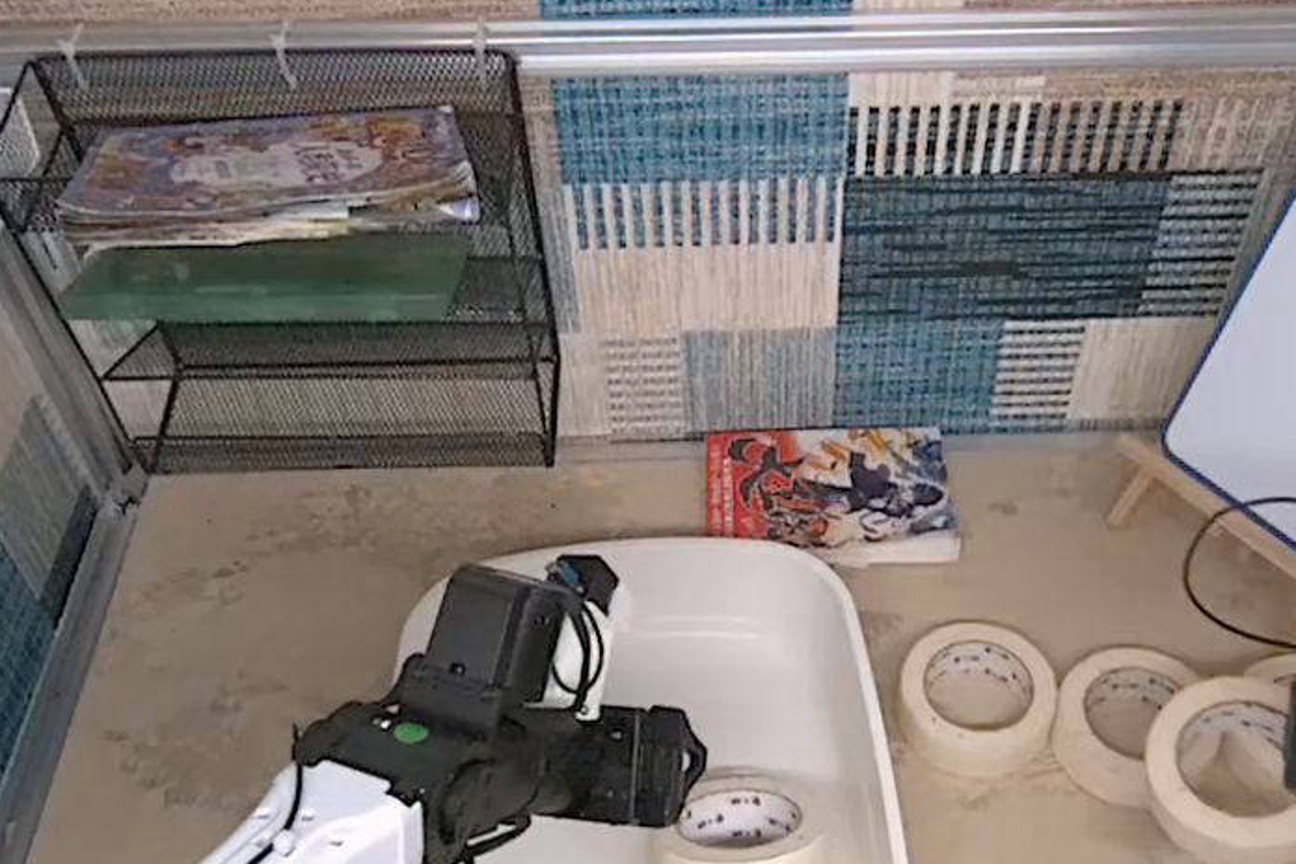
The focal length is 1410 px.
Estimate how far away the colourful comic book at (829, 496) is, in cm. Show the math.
True size ≈ 21.1 cm
Opposite edges: (702, 496), (956, 496)
Apparent size = 956 - 702 = 254 px
Distance from the camera = focal length · true size / apparent size = 1410 · 21.1 / 254 = 117.1 cm
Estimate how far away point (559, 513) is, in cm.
119.8
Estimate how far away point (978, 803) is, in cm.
101.9
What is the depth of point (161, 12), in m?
0.954
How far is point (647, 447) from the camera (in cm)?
127.1
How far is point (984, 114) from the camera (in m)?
1.044
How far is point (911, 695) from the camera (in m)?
1.033
